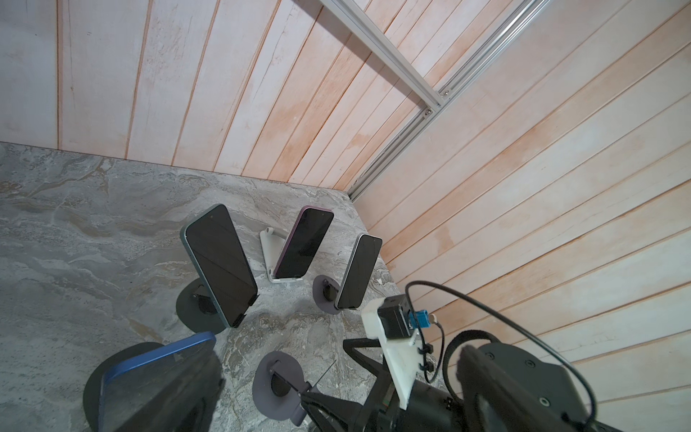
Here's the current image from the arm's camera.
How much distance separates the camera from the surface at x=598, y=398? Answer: 50.7 centimeters
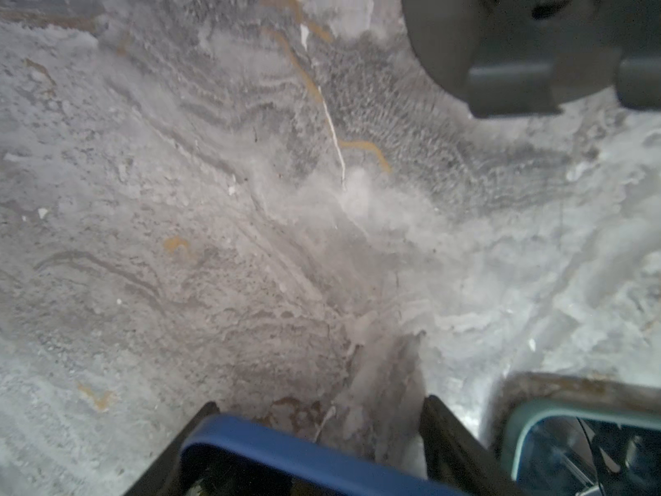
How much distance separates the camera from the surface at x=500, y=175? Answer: 9.5 centimeters
